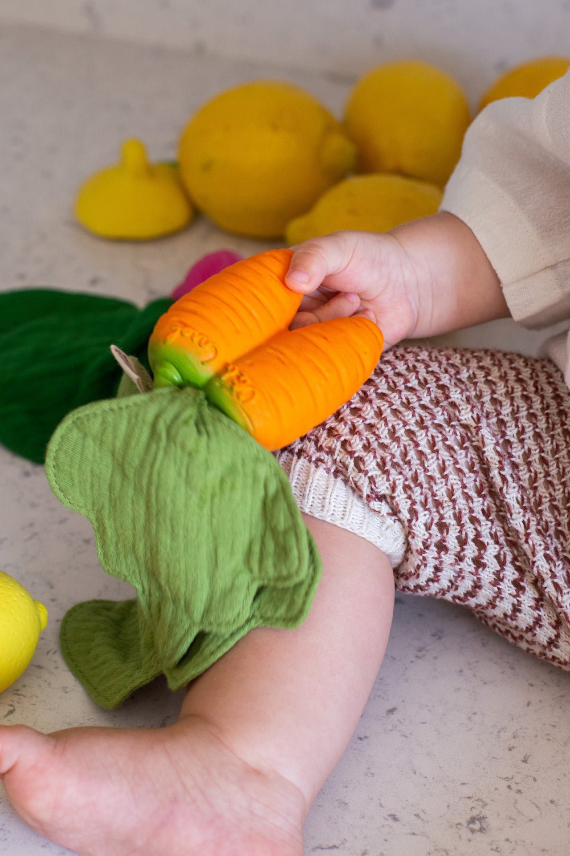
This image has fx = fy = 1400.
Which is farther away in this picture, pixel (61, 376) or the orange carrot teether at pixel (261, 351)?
pixel (61, 376)
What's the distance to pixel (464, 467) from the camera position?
I'd estimate 56.7 cm.
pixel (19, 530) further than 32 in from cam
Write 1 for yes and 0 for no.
0
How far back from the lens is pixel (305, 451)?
About 56.0 cm.
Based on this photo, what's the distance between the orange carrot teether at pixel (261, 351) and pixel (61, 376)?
approx 20.5 cm
